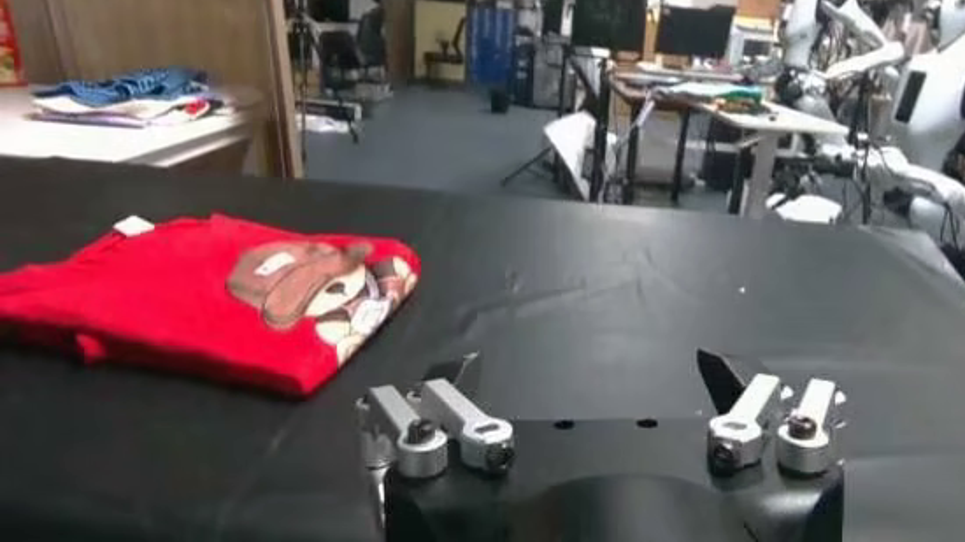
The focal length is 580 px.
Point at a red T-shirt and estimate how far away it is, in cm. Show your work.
Position in the image: (223, 299)
Edges: (12, 271), (382, 323)
Size in the image = √((382 − 12)² + (323 − 271)²) = 374 px
Physical size ≈ 27.8 cm
Depth = focal length × physical size / size in the image = 580 × 27.8 / 374 = 43.1 cm
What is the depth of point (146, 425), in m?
0.35
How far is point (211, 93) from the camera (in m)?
1.22
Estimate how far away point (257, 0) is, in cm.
148.8
